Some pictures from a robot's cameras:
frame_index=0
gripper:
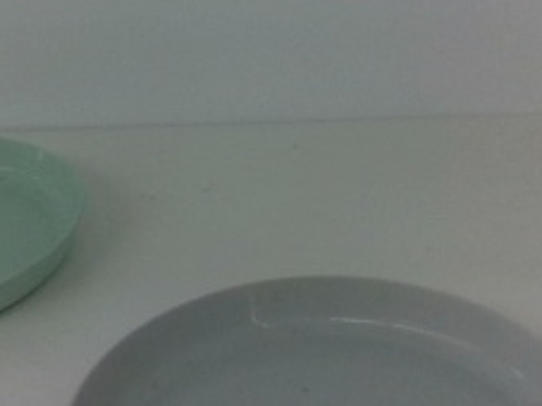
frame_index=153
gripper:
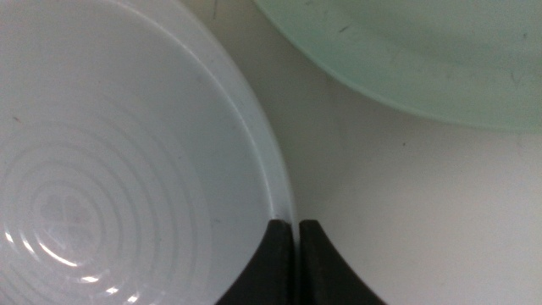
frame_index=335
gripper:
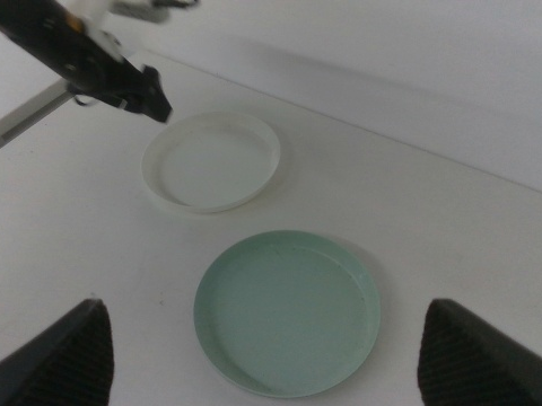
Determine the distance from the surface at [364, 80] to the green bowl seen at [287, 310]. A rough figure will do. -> 0.31 metres
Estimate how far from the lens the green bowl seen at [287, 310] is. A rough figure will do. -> 0.53 metres
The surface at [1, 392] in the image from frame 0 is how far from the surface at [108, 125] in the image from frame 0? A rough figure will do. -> 0.27 metres
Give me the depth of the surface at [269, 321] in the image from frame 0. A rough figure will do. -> 0.46 metres
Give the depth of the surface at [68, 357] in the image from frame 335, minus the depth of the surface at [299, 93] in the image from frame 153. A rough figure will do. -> -0.04 metres
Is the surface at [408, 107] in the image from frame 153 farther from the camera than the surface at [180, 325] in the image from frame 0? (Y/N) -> N
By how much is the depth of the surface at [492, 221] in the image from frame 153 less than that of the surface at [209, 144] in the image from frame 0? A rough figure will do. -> 0.51 metres
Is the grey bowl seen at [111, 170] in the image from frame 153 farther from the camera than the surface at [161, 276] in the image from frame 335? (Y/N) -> N
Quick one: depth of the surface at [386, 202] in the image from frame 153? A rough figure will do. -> 0.13 metres
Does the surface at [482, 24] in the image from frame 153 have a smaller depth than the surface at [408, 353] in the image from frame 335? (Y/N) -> Y
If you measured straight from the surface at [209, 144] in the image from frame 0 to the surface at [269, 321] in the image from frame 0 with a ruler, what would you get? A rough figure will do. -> 0.20 metres
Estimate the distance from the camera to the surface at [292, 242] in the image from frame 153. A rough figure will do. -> 0.11 metres
